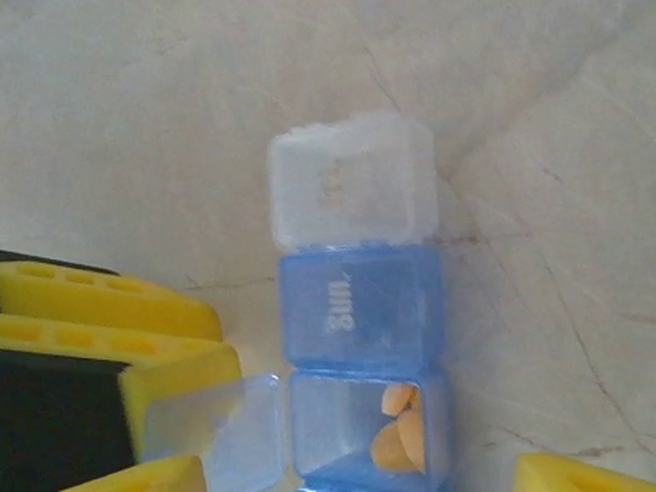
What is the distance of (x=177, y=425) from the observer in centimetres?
13.4

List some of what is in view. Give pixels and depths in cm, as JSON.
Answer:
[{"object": "flat blue box", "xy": [367, 402], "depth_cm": 15.4}]

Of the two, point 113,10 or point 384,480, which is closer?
point 384,480

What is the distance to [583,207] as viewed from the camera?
13.3cm

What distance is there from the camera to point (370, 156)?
14.5 cm

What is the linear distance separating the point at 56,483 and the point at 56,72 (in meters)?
0.183

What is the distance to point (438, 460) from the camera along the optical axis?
0.478ft

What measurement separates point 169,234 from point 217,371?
0.078 metres

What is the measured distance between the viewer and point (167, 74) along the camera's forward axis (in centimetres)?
21.1

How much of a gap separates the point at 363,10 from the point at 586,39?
59mm

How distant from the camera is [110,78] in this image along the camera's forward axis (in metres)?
0.230

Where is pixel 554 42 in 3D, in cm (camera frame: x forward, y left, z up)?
(13.6, -5.0, 4.5)

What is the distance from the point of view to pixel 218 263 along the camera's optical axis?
19.9 centimetres

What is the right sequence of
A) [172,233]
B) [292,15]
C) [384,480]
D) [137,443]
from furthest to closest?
1. [172,233]
2. [292,15]
3. [384,480]
4. [137,443]

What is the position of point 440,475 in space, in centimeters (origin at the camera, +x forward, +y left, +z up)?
(14.5, -2.6, -5.4)

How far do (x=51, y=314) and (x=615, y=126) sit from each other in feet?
0.478

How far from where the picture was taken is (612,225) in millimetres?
130
